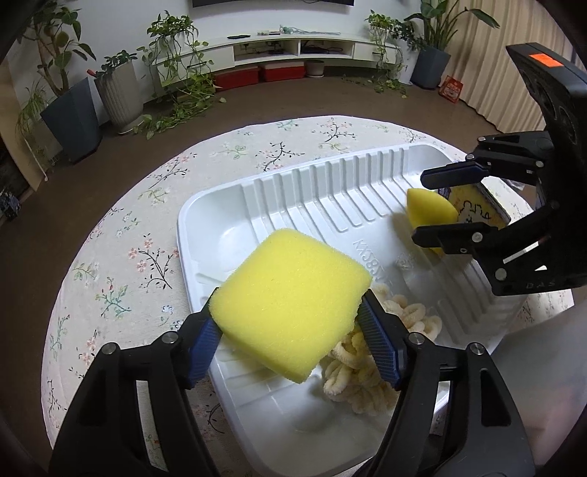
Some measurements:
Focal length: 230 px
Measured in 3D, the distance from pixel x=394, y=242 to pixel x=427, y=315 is 2.5 inches.
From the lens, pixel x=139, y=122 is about 44.8 inches away.
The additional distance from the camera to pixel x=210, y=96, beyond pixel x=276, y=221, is 41.8 inches.
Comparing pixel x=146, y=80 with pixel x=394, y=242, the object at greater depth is pixel x=146, y=80.
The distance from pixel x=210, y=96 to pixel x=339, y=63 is 50.8 inches.
